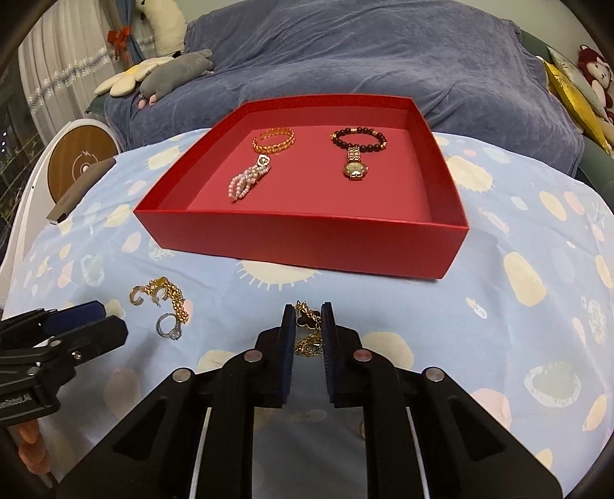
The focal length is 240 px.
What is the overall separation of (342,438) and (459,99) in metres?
0.834

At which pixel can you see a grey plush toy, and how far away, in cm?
[175, 75], 78.6 cm

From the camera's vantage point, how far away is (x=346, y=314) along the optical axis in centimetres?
13.9

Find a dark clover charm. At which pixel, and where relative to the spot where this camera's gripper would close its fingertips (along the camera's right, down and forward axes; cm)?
[307, 321], offset (-0.1, 0.5, 0.3)

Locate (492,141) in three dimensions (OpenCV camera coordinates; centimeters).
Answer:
(59.8, -35.0, 52.8)

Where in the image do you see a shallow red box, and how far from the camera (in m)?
[307,240], 0.137 m

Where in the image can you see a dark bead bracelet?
(358, 139)

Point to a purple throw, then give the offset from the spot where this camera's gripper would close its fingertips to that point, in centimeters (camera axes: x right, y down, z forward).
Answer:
(365,58), offset (23.5, -81.3, 57.7)

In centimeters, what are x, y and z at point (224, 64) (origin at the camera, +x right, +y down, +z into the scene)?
(-45.6, -101.7, 94.8)

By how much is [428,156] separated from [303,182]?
12.1cm

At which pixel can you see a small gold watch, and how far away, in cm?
(355, 165), 21.7 cm

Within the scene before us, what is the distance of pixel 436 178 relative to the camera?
0.522ft

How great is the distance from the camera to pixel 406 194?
19.2 centimetres

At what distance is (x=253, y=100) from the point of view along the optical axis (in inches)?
26.54

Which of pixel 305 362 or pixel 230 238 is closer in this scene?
pixel 305 362

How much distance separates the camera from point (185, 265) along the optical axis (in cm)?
17.7

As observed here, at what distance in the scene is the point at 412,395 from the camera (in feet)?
0.206

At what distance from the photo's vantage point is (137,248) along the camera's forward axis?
198mm

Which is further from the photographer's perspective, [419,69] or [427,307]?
[419,69]

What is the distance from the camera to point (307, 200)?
8.05 inches

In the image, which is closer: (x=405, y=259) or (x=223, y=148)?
(x=405, y=259)

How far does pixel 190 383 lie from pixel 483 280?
7.20 inches

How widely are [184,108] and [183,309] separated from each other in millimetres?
935
